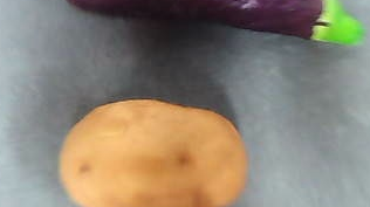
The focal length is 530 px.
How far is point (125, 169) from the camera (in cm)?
25.5
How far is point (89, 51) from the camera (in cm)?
31.7
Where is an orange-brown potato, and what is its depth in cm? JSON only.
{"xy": [155, 159], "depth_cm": 25.4}
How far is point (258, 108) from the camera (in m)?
0.316
